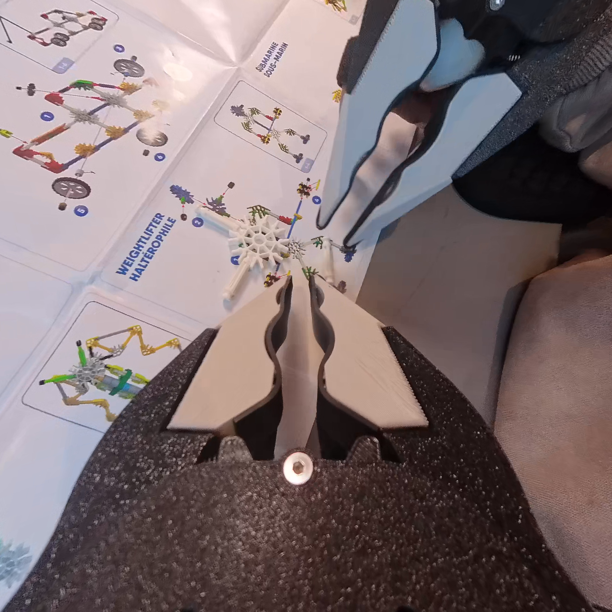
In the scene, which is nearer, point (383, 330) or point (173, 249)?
point (383, 330)

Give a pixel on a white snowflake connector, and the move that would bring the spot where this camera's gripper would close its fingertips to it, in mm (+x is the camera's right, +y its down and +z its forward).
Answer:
(258, 242), offset (-31, -27, 14)

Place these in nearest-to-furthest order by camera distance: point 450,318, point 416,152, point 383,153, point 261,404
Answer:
point 261,404 < point 416,152 < point 450,318 < point 383,153

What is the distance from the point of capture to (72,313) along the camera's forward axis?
0.134m

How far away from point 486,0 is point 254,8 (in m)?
0.199

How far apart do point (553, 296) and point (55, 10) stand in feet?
1.290

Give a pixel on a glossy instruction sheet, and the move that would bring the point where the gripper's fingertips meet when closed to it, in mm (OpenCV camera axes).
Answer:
(139, 198), offset (-101, -51, 3)

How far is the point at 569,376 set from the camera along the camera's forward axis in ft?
0.503

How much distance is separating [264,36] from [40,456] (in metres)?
0.312

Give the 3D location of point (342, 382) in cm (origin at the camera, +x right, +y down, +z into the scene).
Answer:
(1.1, 2.2, 7.6)

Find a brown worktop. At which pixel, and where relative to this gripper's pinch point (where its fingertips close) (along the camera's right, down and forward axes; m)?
(440, 265), offset (0.104, -0.017, 0.046)

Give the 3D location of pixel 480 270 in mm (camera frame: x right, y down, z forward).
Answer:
(140, -28, 206)

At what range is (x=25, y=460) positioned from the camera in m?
0.117

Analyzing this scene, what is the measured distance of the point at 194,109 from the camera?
17.8cm

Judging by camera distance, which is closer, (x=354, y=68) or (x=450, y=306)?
(x=354, y=68)

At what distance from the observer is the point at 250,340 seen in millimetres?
90

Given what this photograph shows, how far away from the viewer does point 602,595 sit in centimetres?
11.3

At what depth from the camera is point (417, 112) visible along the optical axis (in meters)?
0.165

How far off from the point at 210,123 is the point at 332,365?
191mm

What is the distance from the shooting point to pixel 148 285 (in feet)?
0.480
